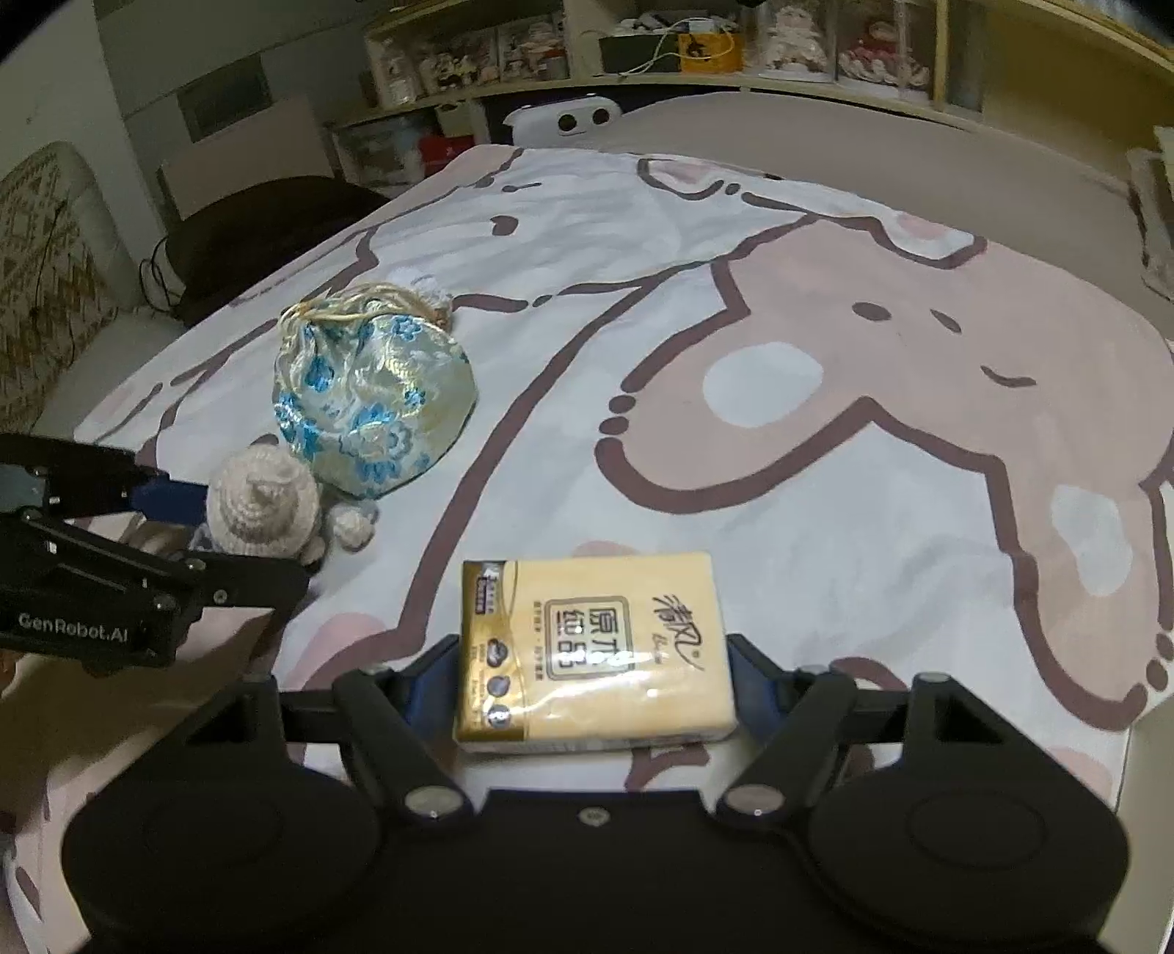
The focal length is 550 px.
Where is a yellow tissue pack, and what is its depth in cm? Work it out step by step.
Location: (593, 654)
Opposite edges: (461, 659), (725, 649)
Size in pixels = √((725 − 461)² + (659 − 649)²) = 264 px
Physical size ≈ 6.4 cm
Depth = focal length × physical size ÷ size in pixels = 550 × 6.4 ÷ 264 = 13.3 cm
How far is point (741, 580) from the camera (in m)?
0.18
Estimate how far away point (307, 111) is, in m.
1.18
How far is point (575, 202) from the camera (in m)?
0.39
